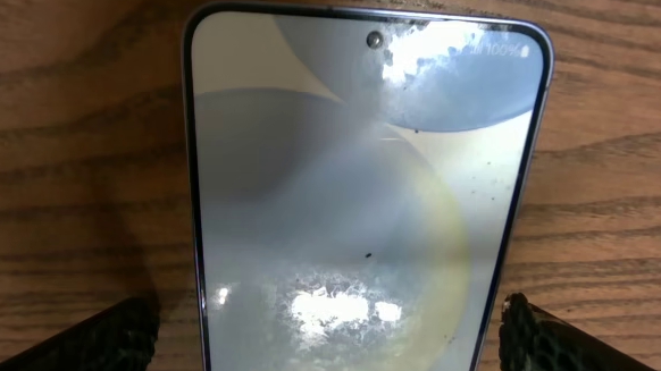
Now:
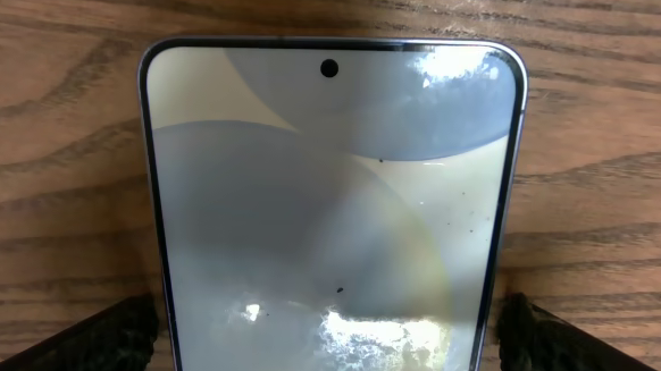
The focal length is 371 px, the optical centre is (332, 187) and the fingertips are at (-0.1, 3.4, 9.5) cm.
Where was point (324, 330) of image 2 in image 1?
[351, 294]
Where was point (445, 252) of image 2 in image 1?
[468, 218]
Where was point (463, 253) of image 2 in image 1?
[484, 219]
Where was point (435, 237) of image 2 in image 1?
[460, 204]
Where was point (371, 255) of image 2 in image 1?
[401, 221]
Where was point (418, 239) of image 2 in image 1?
[444, 207]
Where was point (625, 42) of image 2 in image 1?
[635, 32]
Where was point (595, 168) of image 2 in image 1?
[600, 146]
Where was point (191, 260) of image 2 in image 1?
[225, 229]
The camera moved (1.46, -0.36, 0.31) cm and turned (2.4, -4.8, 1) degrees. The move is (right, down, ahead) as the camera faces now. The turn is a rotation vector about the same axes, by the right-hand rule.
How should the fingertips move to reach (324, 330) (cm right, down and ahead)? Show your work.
Match in image 1: (351, 294)
Lens distortion: small
Without the rotation = (351, 294) rotated by (-2.4, 4.8, -1) degrees = (385, 311)
Shift in x = 385 - 324 = 61 px
Pixels from centre = 385 - 332 = 53 px
Depth = (focal length * move right - pixels from centre * move ahead) / shift = (371 * 1.46 - 53 * 0.31) / 61 = (541.66 - 16.43) / 61 = 525.23 / 61 = 8.6 cm
Right of the camera = (x - centre x) * depth / focal length = (324 - 332) * 8.6 / 371 = -0.2 cm
Down from the camera = (y - centre y) * depth / focal length = (330 - 187) * 8.6 / 371 = 3.3 cm
Offset = (right, down, depth) - fingertips = (-0.2, 3.3, 8.6) - (-0.1, 3.4, 9.5) = (-0.1, -0.1, -0.9) cm
Is that point where the fingertips would close? yes
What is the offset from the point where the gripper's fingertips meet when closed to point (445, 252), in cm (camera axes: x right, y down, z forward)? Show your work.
Match in image 1: (468, 218)
Lens distortion: small
Without the rotation = (468, 218) rotated by (-2.4, 4.8, -1) degrees = (506, 232)
Shift in x = 506 - 445 = 61 px
Pixels from centre = 506 - 332 = 174 px
Depth = (focal length * move right - pixels from centre * move ahead) / shift = (371 * 1.46 - 174 * 0.31) / 61 = (541.66 - 53.94) / 61 = 487.72 / 61 = 8.0 cm
Right of the camera = (x - centre x) * depth / focal length = (445 - 332) * 8.0 / 371 = 2.4 cm
Down from the camera = (y - centre y) * depth / focal length = (252 - 187) * 8.0 / 371 = 1.4 cm
Offset = (right, down, depth) - fingertips = (2.4, 1.4, 8.0) - (-0.1, 3.4, 9.5) = (2.5, -2.0, -1.5) cm
Is that point where the fingertips would close? no
